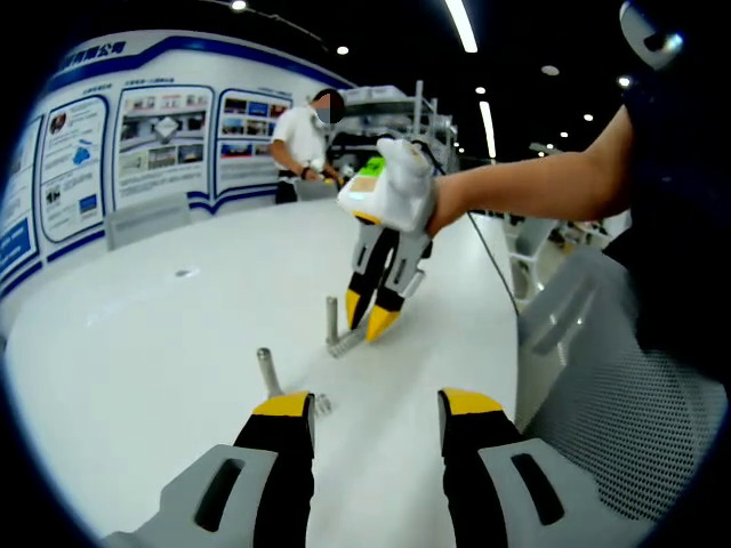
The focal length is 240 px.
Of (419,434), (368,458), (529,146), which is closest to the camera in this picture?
(368,458)

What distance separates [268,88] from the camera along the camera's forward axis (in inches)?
68.75

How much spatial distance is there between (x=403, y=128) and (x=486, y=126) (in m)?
2.278

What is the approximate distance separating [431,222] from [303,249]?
0.401 m

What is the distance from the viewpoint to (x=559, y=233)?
3.769 m

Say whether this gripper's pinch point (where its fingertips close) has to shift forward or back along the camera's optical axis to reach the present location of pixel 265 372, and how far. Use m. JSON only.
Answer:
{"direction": "forward", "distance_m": 0.051}

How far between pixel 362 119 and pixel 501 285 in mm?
3306

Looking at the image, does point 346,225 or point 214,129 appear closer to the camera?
point 346,225

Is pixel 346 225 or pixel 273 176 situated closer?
pixel 346 225

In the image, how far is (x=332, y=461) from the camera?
14.1 centimetres

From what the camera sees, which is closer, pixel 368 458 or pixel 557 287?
pixel 368 458

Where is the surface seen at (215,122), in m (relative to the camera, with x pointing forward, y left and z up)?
(1.471, 1.385, 1.393)

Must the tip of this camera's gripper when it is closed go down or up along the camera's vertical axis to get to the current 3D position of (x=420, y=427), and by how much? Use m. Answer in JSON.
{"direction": "down", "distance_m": 0.067}

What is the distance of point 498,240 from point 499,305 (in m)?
0.536

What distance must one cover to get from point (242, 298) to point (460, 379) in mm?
322

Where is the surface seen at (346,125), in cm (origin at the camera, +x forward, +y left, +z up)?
(289.6, 35.0, 217.8)

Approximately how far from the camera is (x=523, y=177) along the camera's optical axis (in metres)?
0.219

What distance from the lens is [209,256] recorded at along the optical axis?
490mm

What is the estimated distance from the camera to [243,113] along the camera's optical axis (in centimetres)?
167.0

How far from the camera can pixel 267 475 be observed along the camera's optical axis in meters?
0.045

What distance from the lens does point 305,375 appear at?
8.71 inches

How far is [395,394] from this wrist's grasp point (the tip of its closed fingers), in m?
0.107

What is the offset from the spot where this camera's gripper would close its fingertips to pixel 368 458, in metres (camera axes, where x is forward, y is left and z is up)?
(0.031, 0.006, -0.077)

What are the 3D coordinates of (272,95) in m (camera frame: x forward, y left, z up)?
(1.822, 1.033, 1.924)

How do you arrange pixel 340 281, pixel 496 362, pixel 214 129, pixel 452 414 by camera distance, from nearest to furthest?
pixel 452 414, pixel 496 362, pixel 340 281, pixel 214 129

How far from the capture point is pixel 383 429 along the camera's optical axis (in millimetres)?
173

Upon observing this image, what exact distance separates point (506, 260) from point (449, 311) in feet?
1.225
